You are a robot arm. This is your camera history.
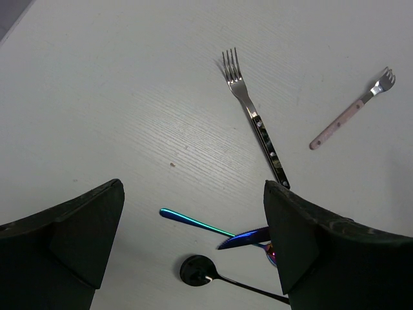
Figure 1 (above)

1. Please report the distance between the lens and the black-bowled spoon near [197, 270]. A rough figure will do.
32 cm
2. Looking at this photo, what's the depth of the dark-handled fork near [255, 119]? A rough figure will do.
36 cm
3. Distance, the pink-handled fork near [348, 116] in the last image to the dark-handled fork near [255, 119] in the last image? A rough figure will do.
16 cm
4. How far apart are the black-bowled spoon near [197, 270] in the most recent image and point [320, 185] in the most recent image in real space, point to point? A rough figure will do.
22 cm
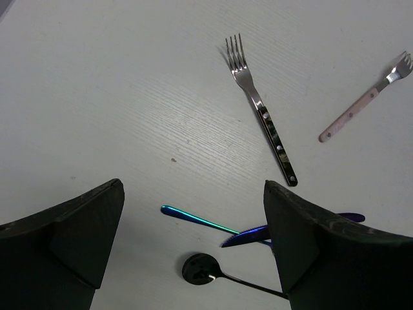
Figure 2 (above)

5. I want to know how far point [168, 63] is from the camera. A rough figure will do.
32 cm
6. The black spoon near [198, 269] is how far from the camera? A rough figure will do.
31 cm
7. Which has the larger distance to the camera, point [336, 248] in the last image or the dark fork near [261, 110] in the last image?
the dark fork near [261, 110] in the last image
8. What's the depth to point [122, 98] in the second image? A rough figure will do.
31 cm
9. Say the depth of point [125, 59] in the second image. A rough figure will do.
31 cm
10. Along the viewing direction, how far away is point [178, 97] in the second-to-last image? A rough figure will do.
34 cm
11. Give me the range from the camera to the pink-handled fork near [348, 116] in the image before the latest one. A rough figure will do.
40 cm
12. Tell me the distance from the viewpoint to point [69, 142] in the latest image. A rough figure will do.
30 cm
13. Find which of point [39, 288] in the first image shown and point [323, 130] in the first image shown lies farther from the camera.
point [323, 130] in the first image shown
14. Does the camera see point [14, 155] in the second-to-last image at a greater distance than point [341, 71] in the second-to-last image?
no
